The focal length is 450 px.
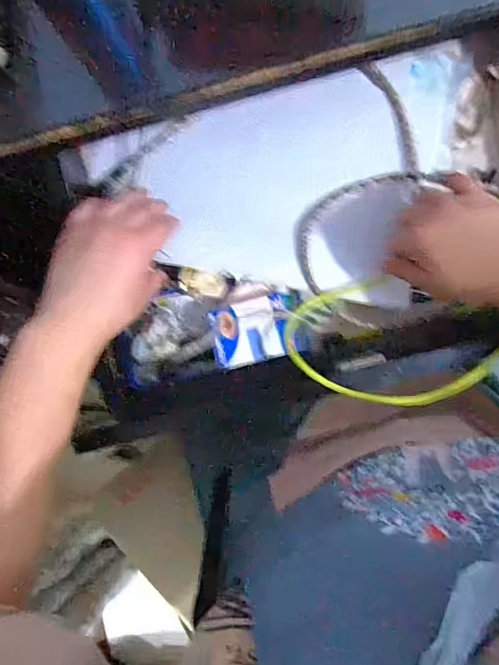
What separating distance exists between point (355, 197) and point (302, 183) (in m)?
0.07

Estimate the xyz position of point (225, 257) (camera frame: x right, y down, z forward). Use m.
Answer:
(-0.028, -0.086, 0.514)

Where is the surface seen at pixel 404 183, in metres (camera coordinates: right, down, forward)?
(0.155, -0.150, 0.448)

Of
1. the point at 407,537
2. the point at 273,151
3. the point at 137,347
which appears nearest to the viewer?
the point at 407,537

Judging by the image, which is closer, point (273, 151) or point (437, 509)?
point (437, 509)

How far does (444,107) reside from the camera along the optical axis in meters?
0.45

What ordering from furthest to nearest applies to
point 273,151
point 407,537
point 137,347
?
point 273,151, point 137,347, point 407,537

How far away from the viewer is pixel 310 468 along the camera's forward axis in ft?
1.30

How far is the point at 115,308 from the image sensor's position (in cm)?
35.5

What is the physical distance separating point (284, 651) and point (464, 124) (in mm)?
482

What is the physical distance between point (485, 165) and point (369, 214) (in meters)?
0.13

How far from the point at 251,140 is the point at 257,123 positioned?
0.72 inches

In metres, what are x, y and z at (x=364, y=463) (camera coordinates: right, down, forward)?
(0.084, 0.096, 0.327)

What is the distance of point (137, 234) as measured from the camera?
35.4cm

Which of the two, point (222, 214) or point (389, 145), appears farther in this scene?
point (222, 214)

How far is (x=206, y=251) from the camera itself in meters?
0.51

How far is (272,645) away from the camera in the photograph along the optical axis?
0.21m

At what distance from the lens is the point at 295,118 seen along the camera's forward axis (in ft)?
1.53

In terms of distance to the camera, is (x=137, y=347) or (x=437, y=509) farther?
(x=137, y=347)

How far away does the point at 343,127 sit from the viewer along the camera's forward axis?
0.46m

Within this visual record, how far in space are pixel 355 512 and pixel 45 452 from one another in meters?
0.22

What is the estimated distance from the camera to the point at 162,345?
42.1 cm

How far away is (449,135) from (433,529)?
390 millimetres
